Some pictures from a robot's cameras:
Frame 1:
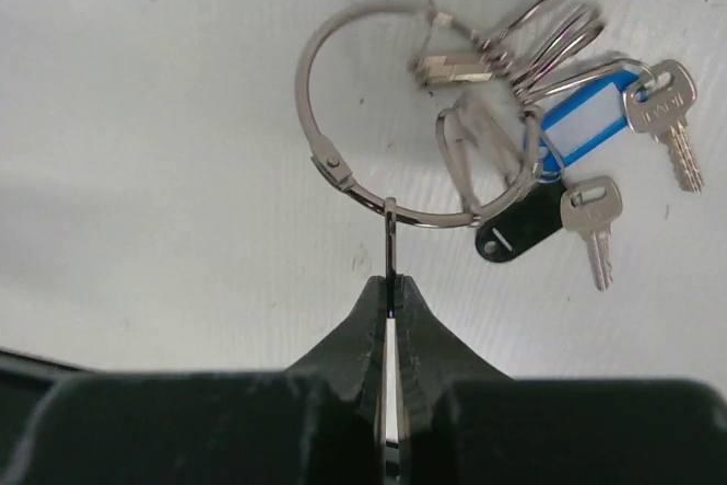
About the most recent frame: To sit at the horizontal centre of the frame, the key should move left.
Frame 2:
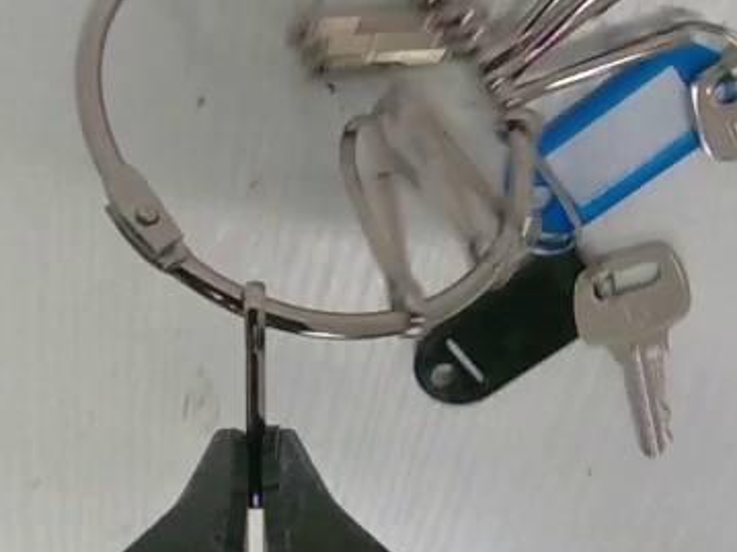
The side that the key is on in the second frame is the right.
